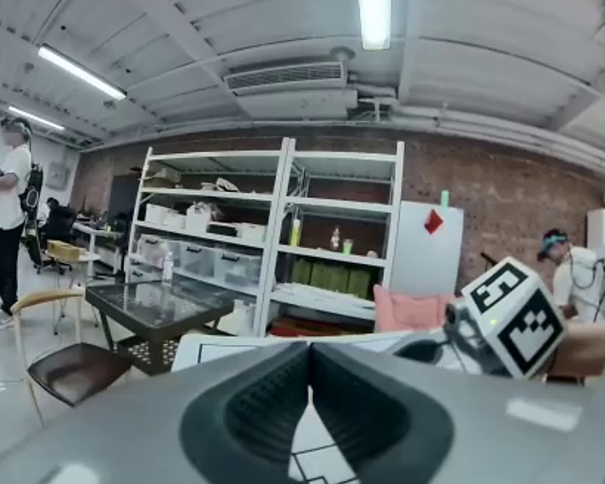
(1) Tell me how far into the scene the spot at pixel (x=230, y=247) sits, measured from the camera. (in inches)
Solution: About 89.9 inches.
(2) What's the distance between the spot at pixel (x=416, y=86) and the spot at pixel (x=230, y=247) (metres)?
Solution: About 2.706 metres.
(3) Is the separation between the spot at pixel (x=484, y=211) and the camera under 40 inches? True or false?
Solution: False.
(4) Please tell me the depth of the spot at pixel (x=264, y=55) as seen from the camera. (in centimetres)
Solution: About 188.9 centimetres.
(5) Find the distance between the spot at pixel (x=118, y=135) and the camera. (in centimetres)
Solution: About 388.5 centimetres.
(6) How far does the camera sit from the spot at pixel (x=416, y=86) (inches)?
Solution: About 78.0 inches.
